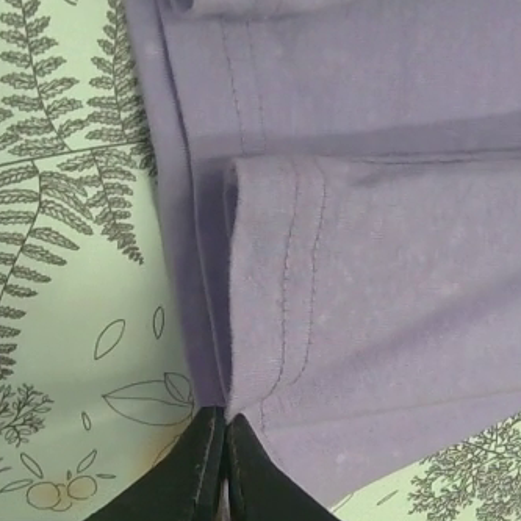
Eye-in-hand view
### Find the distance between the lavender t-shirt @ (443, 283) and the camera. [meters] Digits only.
0.171

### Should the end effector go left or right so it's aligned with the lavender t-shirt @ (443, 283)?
right

